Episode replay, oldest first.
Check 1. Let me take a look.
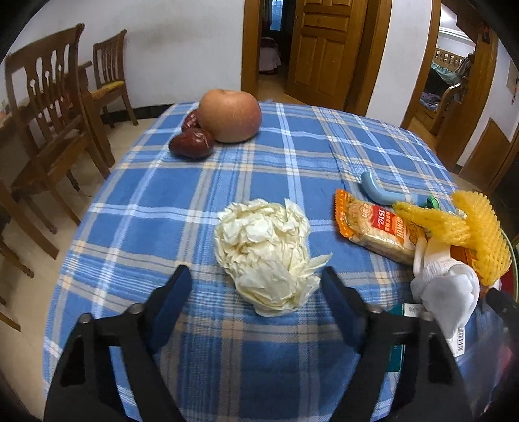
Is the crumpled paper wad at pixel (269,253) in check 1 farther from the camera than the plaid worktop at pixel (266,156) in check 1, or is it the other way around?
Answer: plaid worktop
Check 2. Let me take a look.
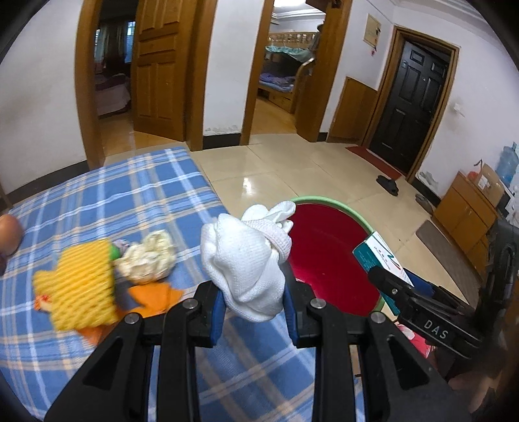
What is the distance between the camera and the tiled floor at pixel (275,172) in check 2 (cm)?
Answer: 148.8
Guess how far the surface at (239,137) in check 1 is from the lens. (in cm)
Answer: 21.6
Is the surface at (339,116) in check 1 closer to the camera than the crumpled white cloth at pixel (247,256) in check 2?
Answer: no
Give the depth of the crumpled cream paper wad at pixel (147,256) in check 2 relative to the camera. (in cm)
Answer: 15.8
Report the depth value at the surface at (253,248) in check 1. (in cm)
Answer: 10.0
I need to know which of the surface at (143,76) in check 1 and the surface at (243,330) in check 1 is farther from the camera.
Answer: surface at (143,76) in check 1
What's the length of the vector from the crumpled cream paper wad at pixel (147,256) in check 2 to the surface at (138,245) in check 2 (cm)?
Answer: 2.3
